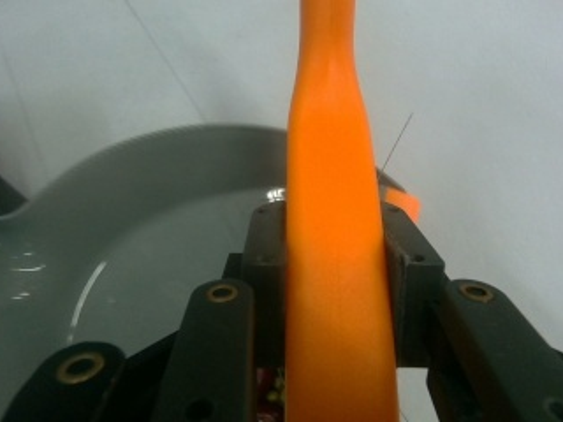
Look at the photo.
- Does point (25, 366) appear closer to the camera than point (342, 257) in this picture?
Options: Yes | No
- No
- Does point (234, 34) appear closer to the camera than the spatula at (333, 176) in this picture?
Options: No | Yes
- No
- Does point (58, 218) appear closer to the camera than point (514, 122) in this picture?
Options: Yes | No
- Yes
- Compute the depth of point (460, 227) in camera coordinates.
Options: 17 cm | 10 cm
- 17 cm
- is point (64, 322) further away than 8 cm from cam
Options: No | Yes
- Yes
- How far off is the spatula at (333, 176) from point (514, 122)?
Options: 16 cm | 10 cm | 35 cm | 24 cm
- 16 cm
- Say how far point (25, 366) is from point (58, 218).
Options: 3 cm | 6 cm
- 6 cm
